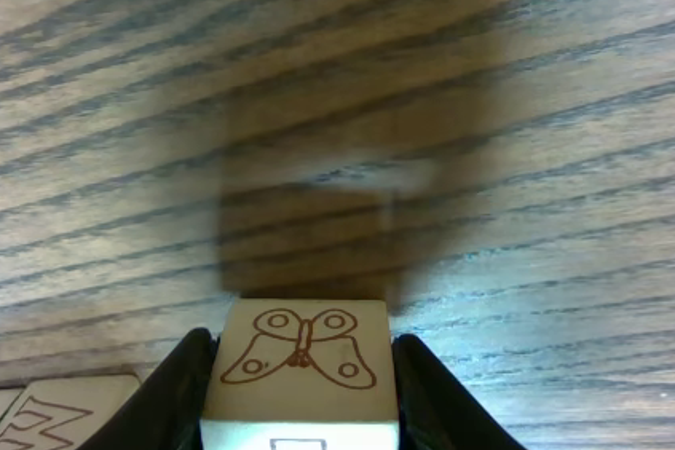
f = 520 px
Estimate the camera's range to the butterfly block at column 300, row 402. (in centimeters)
=> 7.8
